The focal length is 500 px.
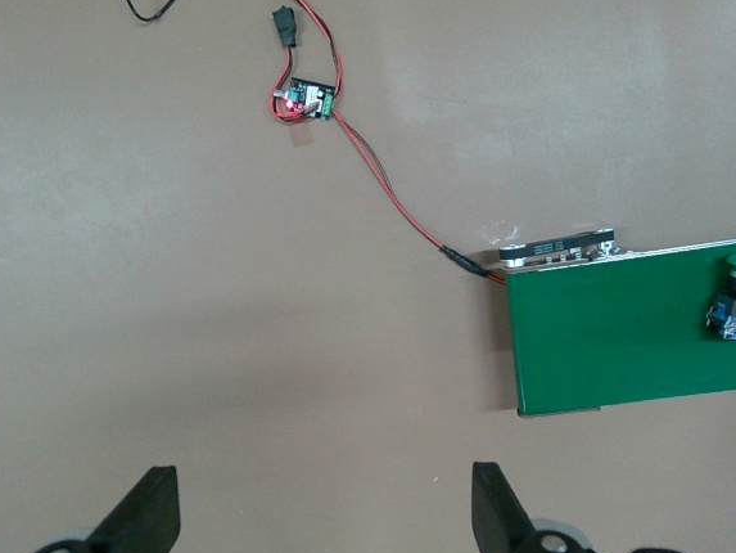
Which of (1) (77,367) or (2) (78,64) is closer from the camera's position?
(2) (78,64)

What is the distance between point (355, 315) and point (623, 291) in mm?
282

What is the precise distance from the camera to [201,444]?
609 millimetres

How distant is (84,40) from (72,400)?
1.394 feet

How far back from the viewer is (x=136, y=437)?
612 mm

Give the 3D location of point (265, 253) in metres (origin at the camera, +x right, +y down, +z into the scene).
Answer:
(-0.118, -0.026, 0.572)

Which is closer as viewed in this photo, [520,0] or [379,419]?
[520,0]

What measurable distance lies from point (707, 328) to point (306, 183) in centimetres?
43.7

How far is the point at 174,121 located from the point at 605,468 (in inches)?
25.35

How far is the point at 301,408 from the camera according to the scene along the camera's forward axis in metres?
0.597

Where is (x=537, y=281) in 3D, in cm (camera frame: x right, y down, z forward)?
(16.8, 0.5, 49.5)

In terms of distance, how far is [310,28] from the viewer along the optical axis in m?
0.535

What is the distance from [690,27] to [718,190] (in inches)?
6.74

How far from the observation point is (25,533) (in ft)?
2.100

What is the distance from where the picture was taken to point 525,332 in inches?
19.82

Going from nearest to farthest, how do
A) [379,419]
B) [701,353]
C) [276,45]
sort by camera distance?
[701,353] < [276,45] < [379,419]

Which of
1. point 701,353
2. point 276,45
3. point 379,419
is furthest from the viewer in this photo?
point 379,419

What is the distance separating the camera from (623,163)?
0.540 metres

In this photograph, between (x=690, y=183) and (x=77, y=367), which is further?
(x=77, y=367)

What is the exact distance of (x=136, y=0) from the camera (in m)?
0.539

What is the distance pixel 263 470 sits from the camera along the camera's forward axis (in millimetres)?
610

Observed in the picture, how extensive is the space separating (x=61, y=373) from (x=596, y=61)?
0.716 metres

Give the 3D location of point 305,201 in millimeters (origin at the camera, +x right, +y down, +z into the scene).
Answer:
(-71, -84, 561)
